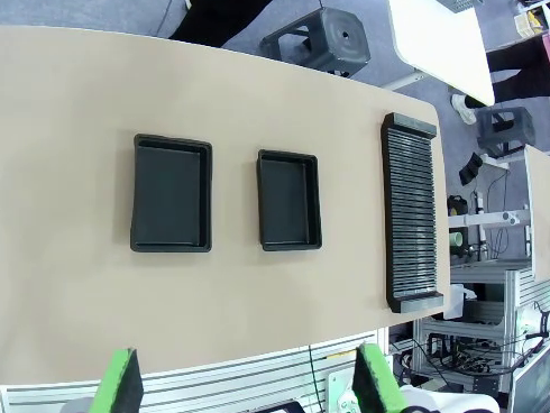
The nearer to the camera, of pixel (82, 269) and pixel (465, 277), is pixel (82, 269).
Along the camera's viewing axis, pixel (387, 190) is 37.4 inches out.
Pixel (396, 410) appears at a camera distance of 3.8 inches.
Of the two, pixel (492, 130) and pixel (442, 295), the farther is pixel (492, 130).
